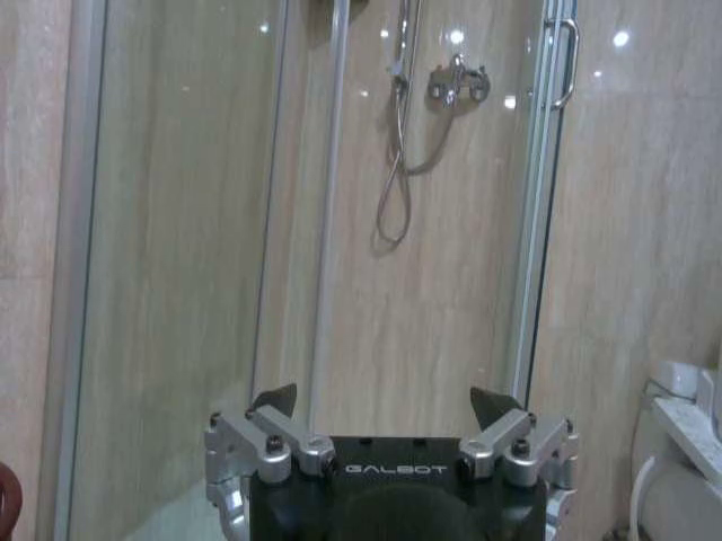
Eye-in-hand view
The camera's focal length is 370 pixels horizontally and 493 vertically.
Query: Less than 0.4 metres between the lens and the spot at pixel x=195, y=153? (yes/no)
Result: No.
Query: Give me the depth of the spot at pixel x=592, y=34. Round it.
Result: 1.2 metres.
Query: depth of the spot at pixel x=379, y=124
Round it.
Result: 1.4 metres.
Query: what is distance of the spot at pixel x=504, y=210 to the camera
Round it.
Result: 1.3 metres.
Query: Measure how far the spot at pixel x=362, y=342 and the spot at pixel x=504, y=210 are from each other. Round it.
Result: 0.6 metres.
